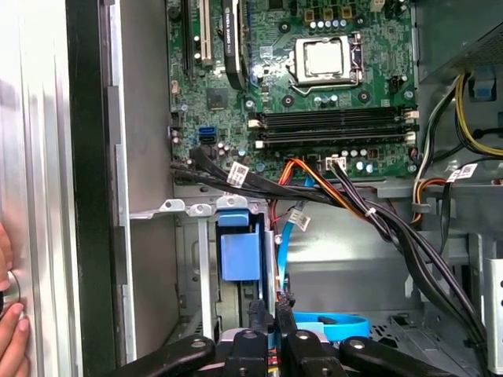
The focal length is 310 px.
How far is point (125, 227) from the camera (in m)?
0.17
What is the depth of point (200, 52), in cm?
31.4
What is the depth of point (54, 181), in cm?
34.7
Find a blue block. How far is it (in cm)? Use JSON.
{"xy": [240, 249], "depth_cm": 17.5}
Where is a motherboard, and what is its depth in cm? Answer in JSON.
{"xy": [278, 80], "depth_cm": 31.2}
